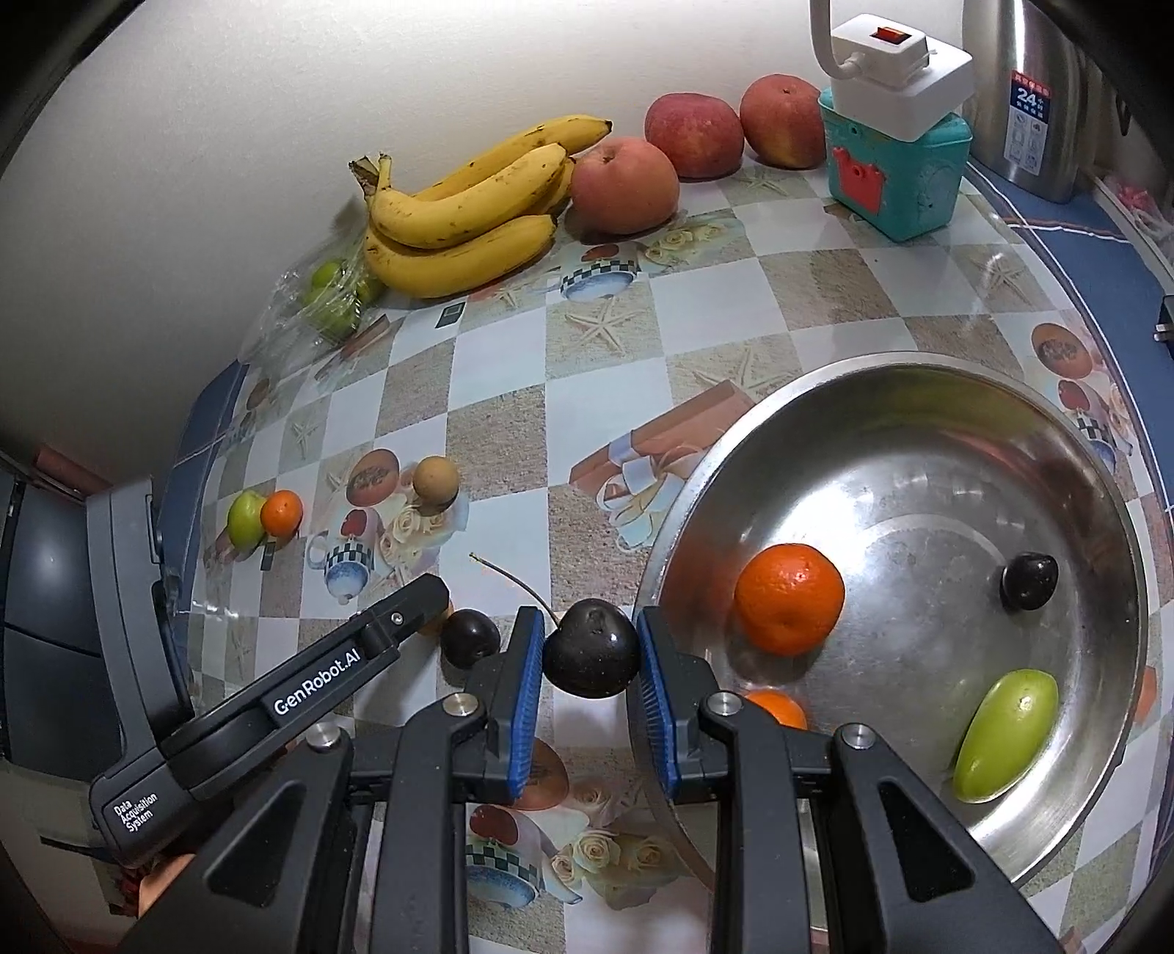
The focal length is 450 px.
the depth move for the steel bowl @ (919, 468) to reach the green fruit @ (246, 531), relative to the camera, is farther
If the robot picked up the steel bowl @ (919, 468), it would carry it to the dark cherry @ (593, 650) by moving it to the left in the frame.
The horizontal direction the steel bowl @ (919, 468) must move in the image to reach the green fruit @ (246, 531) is left.
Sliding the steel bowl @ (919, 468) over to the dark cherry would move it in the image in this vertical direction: down.
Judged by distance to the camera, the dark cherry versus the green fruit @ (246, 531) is closer.
